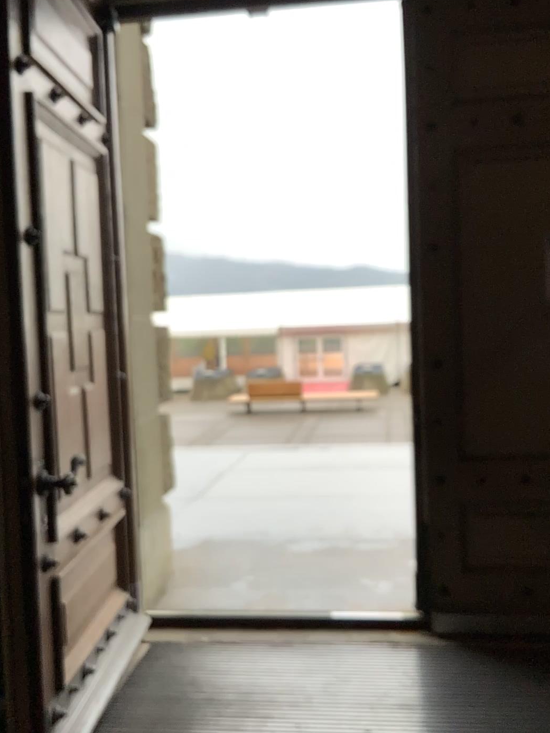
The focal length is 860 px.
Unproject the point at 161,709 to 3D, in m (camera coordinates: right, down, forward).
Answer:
(-0.42, 1.29, 3.20)

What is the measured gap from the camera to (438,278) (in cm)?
385

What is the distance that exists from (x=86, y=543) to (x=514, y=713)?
170cm

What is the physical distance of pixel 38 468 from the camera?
108 inches

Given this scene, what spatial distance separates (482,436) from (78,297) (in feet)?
6.09

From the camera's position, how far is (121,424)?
12.9ft

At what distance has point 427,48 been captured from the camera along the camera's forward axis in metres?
3.76

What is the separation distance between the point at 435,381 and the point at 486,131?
3.66 feet

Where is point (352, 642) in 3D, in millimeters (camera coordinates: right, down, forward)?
(342, 1229, 3810)

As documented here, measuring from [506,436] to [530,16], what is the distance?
1810 millimetres

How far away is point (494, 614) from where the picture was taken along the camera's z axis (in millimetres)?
3848

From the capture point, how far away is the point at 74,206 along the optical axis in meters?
3.32

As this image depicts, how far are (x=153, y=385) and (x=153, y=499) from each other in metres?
0.64

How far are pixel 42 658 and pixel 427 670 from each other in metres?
1.58

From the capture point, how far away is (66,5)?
11.0 feet

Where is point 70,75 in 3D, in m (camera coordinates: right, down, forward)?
(-0.80, -1.13, 3.35)

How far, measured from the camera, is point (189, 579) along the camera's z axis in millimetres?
4654

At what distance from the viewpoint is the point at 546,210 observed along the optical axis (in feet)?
12.3
